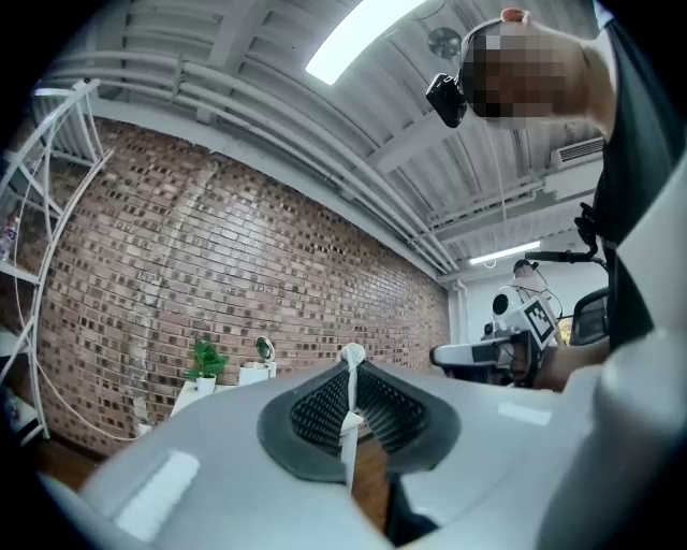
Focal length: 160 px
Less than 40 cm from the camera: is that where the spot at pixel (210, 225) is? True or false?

false

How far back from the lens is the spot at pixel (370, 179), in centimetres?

157.9 cm

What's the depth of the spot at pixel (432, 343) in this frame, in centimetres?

252.4 cm

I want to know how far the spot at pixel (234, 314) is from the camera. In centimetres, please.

87.9 cm

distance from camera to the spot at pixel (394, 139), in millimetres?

1255 mm

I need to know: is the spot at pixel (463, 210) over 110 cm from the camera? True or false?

true

